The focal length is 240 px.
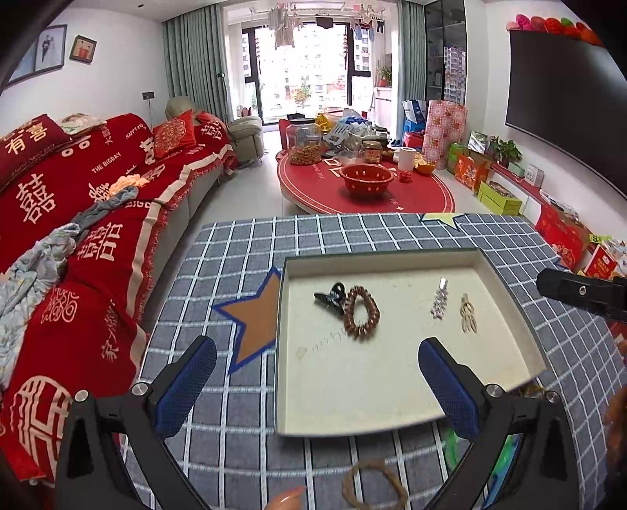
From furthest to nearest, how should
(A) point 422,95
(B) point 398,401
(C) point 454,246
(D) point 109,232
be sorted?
1. (A) point 422,95
2. (D) point 109,232
3. (C) point 454,246
4. (B) point 398,401

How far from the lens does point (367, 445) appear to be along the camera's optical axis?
16.6 centimetres

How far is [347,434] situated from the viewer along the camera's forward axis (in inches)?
5.89

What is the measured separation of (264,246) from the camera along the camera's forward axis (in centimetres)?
38.3

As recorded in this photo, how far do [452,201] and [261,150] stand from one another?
2055mm

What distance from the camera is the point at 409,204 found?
71.5cm

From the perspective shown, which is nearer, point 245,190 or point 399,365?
point 399,365

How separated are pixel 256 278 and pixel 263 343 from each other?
0.105 m

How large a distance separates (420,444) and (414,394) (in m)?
0.052

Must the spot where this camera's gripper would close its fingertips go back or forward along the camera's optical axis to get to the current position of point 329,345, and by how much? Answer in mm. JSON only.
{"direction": "forward", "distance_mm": 112}

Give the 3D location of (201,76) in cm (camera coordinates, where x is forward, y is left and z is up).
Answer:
(207.4, 145.7, 243.0)

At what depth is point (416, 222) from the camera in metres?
0.424

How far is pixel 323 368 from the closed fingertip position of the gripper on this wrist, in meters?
0.113

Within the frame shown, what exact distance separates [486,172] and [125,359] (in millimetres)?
2733

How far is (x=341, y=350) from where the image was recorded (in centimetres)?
23.7

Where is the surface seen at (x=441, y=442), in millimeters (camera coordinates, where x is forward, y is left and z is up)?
(156, -114, -158)

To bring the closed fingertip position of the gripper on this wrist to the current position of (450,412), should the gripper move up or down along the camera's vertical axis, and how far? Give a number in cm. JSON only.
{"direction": "down", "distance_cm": 2.0}

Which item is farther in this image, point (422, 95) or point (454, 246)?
point (422, 95)

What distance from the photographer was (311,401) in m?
0.199

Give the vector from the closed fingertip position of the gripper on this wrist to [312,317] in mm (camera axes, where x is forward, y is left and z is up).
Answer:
(141, 5, -21)

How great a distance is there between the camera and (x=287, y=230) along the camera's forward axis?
415 mm

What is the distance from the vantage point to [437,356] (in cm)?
8.9

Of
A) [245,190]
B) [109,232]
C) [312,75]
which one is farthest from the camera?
[312,75]

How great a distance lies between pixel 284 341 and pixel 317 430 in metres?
0.098

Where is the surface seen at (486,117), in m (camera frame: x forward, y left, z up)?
(1.746, -1.843, 1.640)

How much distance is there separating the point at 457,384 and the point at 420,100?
11.028 ft

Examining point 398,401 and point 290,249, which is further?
point 290,249
